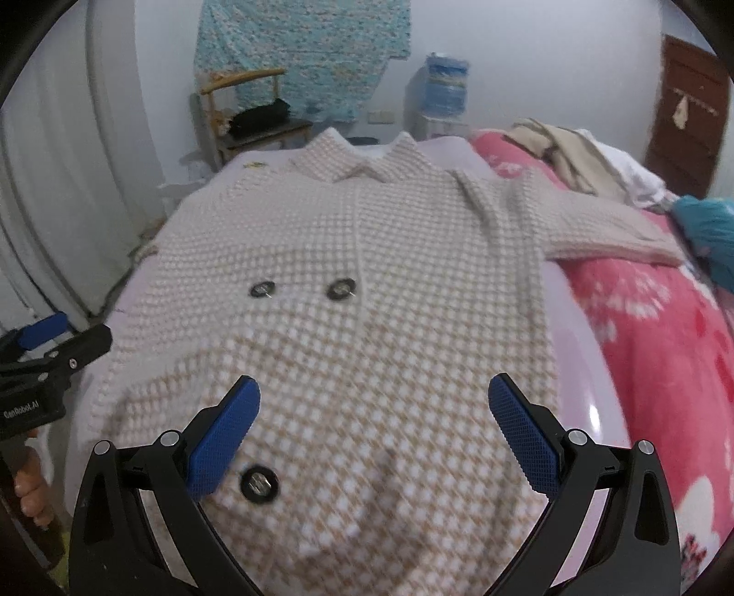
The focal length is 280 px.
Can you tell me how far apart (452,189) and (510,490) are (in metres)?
0.370

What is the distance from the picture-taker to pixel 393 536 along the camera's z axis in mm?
118

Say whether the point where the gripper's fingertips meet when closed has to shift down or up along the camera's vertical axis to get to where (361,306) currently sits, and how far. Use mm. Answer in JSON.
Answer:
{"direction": "up", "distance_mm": 36}

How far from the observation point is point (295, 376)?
191mm

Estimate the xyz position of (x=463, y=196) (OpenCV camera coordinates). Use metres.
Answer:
(0.119, -0.151, 0.361)

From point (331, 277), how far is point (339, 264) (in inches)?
0.58

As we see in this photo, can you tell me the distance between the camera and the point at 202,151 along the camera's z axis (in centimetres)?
136.7

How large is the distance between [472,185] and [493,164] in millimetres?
190

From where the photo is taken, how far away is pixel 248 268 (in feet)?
0.860

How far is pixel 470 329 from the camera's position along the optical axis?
226 mm

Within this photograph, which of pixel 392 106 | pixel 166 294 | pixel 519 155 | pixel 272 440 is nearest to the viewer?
pixel 272 440

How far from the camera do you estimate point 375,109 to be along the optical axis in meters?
1.454

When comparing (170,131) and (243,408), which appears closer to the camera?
(243,408)

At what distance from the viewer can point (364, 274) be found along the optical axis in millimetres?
254

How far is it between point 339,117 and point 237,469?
1791mm

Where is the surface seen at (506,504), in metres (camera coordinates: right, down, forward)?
(0.078, 0.121, 0.126)

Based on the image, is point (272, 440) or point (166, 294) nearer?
point (272, 440)

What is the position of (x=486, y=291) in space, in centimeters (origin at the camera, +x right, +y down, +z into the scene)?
(10.1, -1.3, 25.0)

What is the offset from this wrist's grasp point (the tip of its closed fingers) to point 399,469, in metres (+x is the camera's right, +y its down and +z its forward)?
(0.012, 0.062, 0.020)

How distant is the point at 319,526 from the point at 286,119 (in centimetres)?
143.0

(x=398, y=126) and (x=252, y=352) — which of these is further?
(x=398, y=126)

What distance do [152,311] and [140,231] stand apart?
4.951 feet

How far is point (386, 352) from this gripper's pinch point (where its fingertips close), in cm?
8.3

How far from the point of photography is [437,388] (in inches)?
7.51

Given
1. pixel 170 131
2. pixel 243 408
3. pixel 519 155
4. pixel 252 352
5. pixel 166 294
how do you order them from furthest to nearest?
pixel 170 131 > pixel 519 155 > pixel 166 294 > pixel 252 352 > pixel 243 408

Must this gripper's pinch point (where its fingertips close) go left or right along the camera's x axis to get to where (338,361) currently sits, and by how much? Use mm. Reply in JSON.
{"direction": "left", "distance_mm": 29}

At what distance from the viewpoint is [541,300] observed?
8.86 inches
